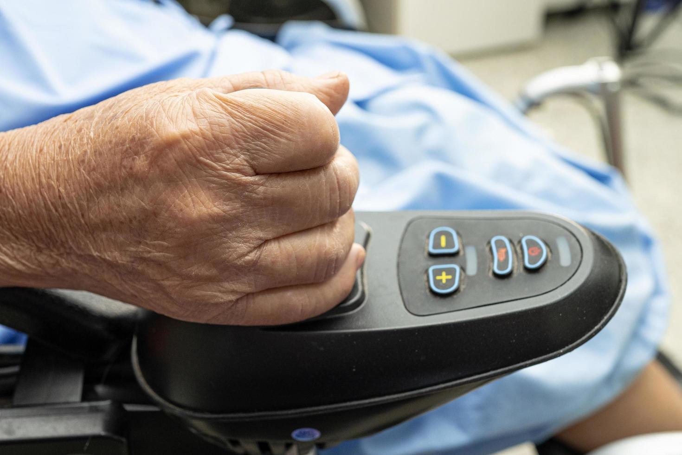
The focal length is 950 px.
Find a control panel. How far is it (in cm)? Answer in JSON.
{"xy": [482, 262], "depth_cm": 37.3}
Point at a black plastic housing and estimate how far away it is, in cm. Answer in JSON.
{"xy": [371, 344], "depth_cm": 35.4}
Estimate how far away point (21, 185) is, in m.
0.346
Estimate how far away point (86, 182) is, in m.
0.332
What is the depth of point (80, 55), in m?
0.492
